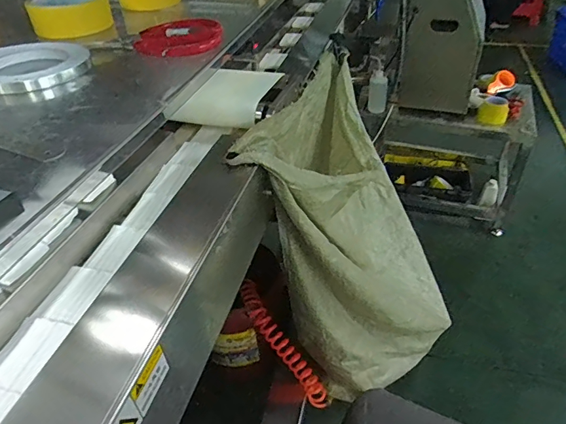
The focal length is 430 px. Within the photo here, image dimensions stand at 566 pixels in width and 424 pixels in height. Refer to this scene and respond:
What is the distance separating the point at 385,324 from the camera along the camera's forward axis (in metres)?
1.095

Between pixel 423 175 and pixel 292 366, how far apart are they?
1.087 m

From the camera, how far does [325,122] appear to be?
118.1 cm

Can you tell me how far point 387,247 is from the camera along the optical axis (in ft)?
4.319

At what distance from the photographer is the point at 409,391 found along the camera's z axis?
51.58 inches

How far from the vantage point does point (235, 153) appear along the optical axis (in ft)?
2.364

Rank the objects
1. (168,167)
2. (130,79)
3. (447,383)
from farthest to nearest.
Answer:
(447,383), (168,167), (130,79)

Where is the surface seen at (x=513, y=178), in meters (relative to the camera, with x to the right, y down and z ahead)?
(0.927, -0.133, 1.750)

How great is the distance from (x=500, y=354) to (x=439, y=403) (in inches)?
9.36

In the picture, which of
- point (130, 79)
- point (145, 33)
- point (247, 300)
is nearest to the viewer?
point (130, 79)

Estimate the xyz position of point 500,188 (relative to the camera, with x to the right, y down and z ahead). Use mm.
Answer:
(899, -99, 1799)

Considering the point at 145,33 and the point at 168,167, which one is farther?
the point at 168,167

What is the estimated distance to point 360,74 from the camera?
2705 millimetres

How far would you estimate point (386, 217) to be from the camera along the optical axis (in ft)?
4.403

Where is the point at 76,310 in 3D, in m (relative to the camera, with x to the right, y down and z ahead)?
(-0.262, 0.125, 0.553)

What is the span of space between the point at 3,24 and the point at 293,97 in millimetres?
568

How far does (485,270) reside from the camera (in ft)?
6.185

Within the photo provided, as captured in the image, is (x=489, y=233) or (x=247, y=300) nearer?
(x=247, y=300)

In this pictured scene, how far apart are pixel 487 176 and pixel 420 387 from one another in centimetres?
100.2

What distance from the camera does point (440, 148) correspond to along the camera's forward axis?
2.078 m

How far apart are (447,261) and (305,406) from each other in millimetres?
1015

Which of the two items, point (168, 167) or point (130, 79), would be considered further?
point (168, 167)

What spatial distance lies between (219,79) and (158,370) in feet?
2.156
